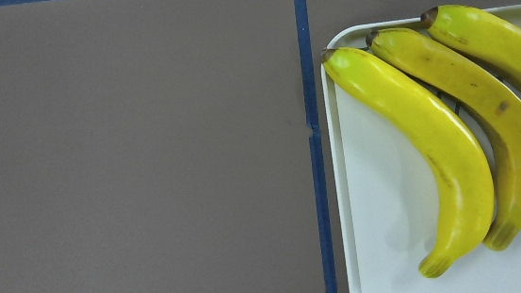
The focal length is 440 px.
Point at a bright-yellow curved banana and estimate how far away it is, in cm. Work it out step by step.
Pixel: (449, 146)
Edges: (380, 59), (470, 251)
Size in pixels = √((470 − 380)² + (251 − 59)²) = 212 px
Actual size ≈ 16.3 cm
Distance = focal length × actual size ÷ size in pixels = 440 × 16.3 ÷ 212 = 33.8 cm
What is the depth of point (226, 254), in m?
0.364
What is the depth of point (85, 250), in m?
0.367
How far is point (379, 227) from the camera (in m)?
0.359
